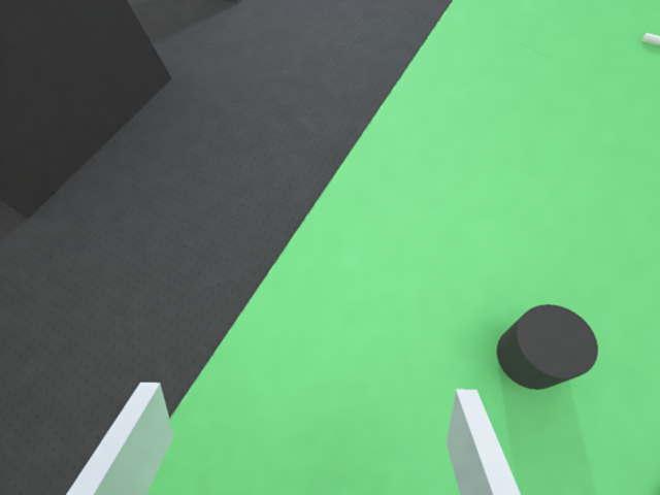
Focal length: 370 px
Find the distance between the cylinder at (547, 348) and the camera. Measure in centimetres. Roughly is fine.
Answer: 14 centimetres
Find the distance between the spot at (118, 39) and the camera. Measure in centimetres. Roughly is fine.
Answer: 136 centimetres
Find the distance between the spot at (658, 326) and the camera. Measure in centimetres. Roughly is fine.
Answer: 17 centimetres
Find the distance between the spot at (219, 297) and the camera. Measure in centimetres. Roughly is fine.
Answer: 109 centimetres
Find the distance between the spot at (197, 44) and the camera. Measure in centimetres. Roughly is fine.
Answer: 172 centimetres
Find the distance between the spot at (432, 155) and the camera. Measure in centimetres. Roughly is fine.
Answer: 24 centimetres
